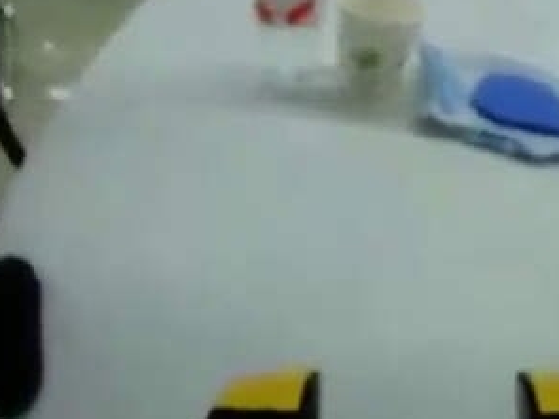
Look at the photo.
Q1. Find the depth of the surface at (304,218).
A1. It's roughly 24.9 cm from the lens.

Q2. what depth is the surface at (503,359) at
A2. Roughly 18.9 cm.

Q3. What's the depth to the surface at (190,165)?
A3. I'd estimate 27.8 cm.

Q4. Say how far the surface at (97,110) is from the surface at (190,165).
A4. It comes to 11.9 cm.

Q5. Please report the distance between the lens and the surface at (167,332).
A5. Estimated at 21.2 cm.

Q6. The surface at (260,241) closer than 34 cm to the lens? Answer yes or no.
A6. yes

